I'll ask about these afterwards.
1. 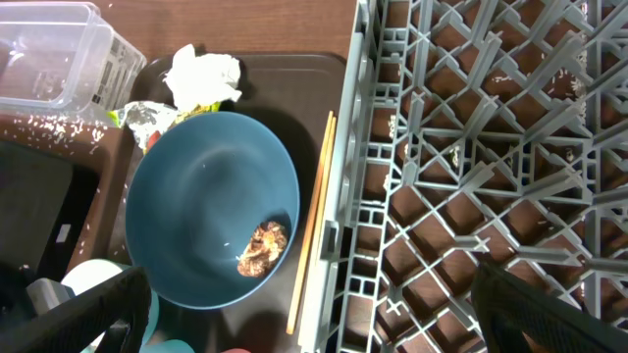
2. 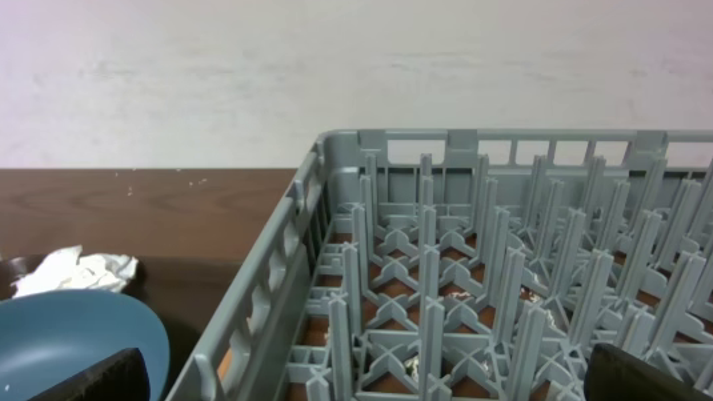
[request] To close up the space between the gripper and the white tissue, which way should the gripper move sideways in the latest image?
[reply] Left
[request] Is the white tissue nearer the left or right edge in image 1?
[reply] Left
